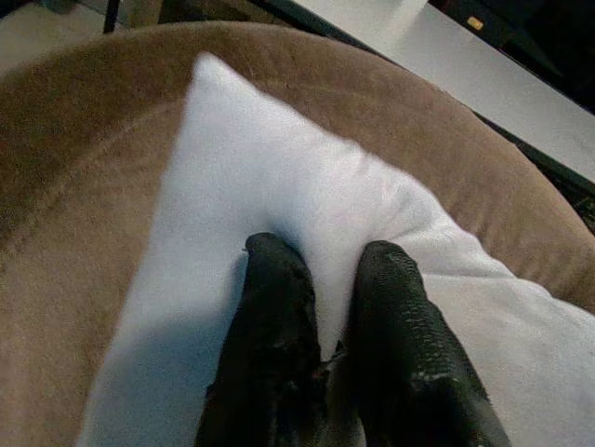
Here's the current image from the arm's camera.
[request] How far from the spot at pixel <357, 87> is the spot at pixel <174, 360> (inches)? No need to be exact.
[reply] 14in
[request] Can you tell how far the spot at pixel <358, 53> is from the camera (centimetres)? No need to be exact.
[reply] 41cm
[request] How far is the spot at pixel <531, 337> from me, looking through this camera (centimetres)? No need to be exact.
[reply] 10cm
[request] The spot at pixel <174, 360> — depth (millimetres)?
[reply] 97mm
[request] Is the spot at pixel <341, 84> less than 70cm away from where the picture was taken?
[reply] yes
